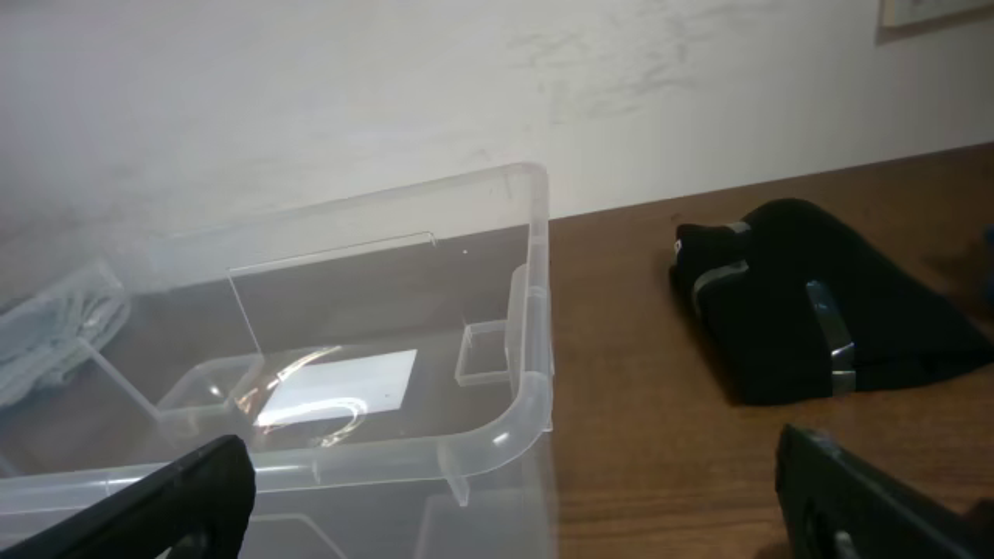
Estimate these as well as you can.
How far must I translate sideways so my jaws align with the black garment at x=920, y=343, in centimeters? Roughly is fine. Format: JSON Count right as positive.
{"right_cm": 24}
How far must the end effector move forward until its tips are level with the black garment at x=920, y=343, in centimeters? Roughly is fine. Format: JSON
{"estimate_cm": 17}
